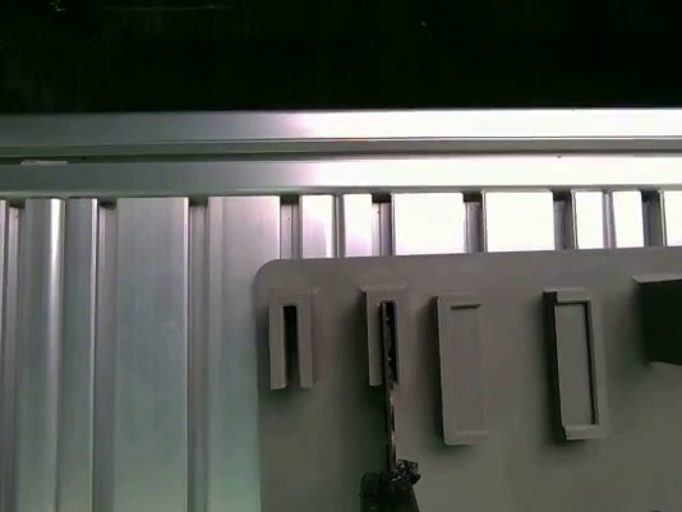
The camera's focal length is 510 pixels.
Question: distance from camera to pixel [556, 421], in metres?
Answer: It's about 0.20 metres away.

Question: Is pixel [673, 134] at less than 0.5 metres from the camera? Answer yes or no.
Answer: Yes

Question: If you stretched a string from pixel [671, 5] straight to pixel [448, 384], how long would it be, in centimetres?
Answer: Best guess: 118 centimetres.

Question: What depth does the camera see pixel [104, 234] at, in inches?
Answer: The depth is 9 inches.

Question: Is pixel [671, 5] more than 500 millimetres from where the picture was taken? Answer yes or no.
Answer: Yes

